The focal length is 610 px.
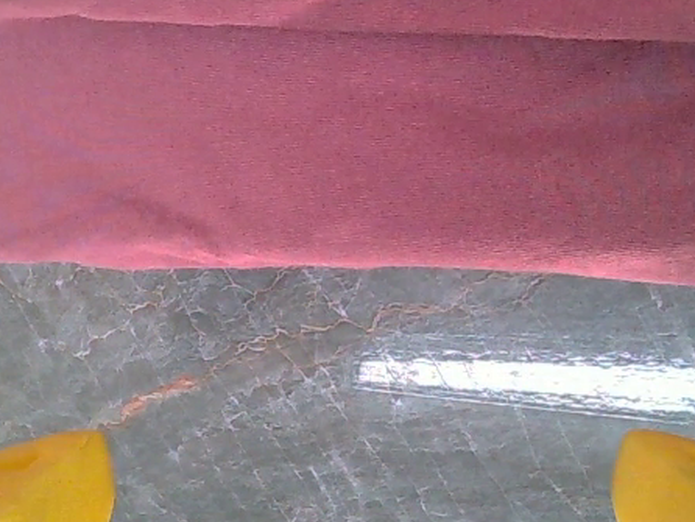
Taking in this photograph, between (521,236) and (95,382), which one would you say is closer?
(521,236)

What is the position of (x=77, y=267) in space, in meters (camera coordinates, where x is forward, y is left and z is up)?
(0.234, 0.103, -0.002)

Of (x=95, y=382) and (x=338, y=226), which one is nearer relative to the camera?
(x=338, y=226)

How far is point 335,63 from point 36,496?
4.49 inches

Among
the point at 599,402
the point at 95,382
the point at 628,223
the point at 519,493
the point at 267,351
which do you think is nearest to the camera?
the point at 628,223

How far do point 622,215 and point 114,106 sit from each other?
154 millimetres

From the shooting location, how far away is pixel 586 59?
4.82 inches

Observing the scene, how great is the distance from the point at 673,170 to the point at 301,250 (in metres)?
0.097

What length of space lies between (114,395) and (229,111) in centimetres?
13.9

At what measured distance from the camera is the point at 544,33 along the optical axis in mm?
125

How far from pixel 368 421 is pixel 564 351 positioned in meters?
0.066

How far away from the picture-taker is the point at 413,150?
0.148 m

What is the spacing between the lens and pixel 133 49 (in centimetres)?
18.3

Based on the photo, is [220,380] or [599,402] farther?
[220,380]

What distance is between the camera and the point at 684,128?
0.386ft

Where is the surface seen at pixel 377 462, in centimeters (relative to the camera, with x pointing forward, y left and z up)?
(19.1, -0.9, -6.2)

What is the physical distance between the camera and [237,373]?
20.9 centimetres

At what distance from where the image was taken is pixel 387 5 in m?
0.139

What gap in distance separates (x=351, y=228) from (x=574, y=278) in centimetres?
5.8

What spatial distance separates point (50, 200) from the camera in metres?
0.215

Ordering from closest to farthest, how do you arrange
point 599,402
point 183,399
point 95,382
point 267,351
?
point 599,402, point 267,351, point 183,399, point 95,382

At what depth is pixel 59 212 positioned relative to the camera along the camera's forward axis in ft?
0.699

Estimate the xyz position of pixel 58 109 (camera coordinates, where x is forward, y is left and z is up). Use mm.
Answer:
(205, 98, 51)
